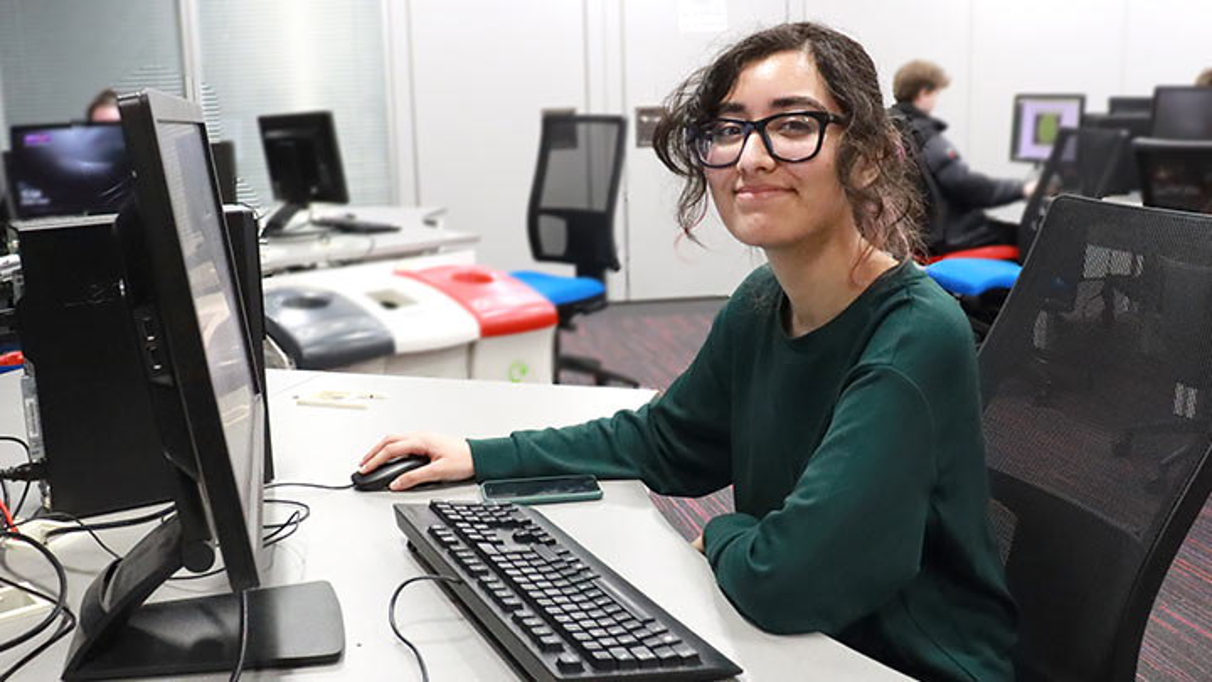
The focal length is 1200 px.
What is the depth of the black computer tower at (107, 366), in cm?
136.1
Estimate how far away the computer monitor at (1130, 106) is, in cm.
654.7
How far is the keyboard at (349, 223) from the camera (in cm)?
440.2
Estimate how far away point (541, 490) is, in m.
1.537
